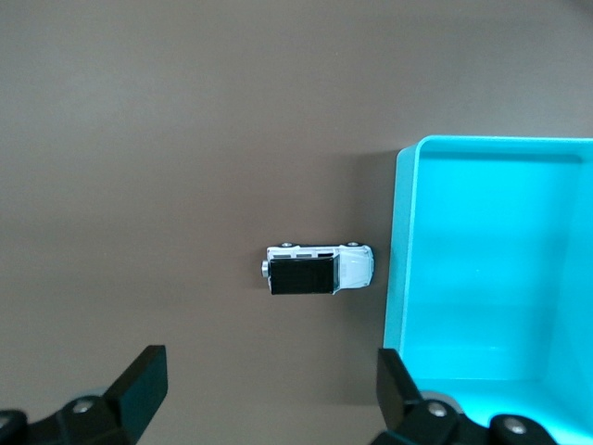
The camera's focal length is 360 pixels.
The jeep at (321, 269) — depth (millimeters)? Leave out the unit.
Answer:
399
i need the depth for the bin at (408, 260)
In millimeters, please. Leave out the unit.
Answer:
346
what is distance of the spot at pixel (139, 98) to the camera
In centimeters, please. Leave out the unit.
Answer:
41.1
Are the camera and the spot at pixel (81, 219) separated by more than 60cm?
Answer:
no
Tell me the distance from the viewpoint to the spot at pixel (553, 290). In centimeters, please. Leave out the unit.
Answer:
45.0
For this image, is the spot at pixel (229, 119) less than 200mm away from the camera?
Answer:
no
